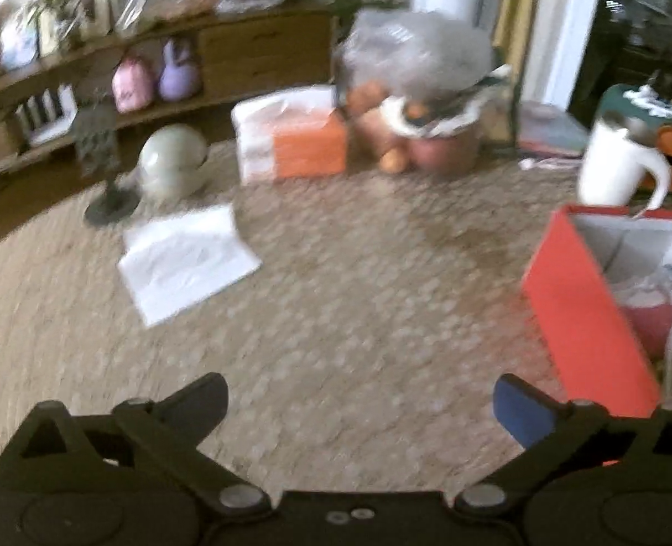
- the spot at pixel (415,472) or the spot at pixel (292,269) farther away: the spot at pixel (292,269)
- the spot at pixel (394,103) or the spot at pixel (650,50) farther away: the spot at pixel (650,50)
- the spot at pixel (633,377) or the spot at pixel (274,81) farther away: the spot at pixel (274,81)
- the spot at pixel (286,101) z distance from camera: 467 millimeters
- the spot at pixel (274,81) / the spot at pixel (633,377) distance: 1560 millimeters
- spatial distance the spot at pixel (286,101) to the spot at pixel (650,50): 2933 millimeters
